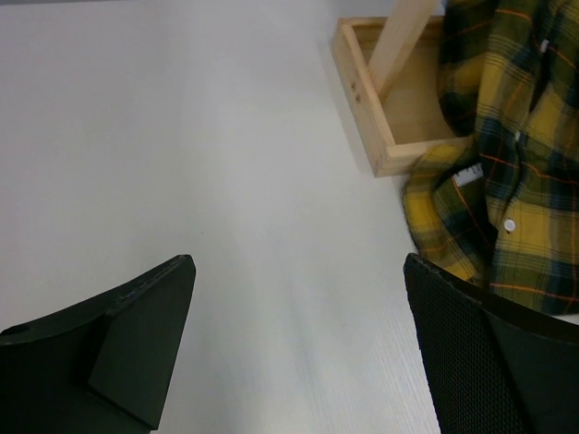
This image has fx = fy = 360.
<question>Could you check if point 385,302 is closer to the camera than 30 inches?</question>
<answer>Yes</answer>
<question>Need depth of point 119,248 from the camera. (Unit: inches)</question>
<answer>Looks like 15.4 inches.</answer>
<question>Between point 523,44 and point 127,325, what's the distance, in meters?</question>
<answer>Around 0.431 meters, point to point.</answer>
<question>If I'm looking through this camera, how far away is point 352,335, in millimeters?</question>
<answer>About 385 millimeters from the camera.</answer>
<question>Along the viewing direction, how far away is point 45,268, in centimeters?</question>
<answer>I'd say 37.4 centimeters.</answer>
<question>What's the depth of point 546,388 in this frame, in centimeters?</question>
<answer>That's 6.2 centimeters.</answer>
